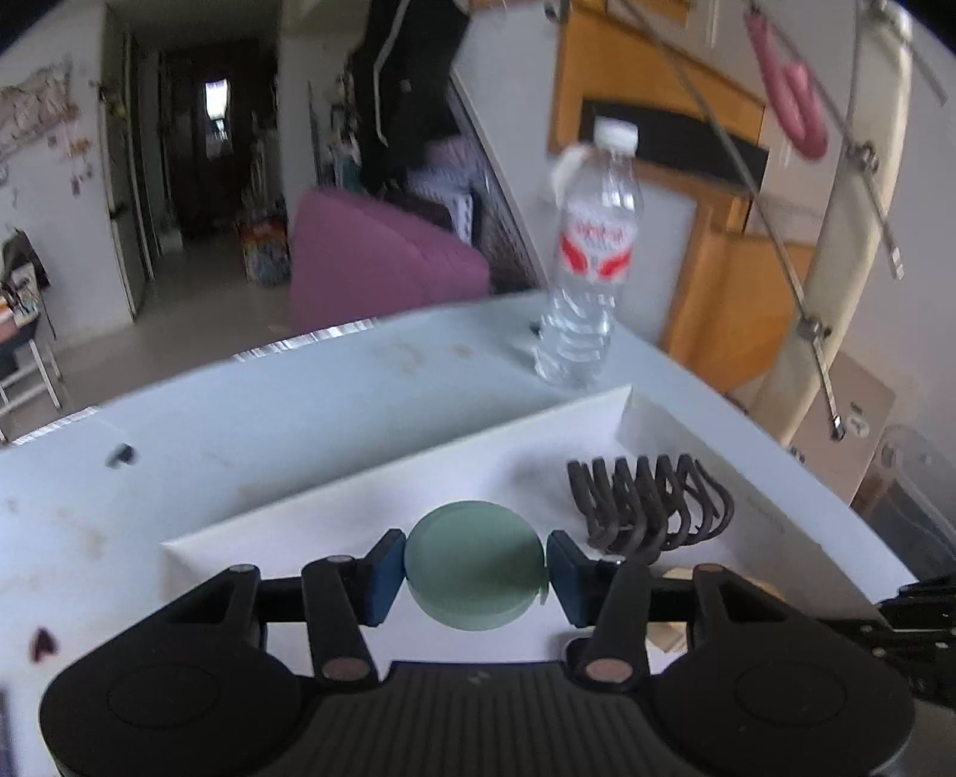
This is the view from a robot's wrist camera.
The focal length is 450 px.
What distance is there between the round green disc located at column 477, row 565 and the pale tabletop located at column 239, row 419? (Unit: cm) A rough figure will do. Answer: 28 cm
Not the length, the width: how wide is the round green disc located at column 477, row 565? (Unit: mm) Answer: 41 mm
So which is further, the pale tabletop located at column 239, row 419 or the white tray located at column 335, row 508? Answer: the pale tabletop
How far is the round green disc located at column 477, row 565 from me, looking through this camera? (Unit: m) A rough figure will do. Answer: 0.13 m
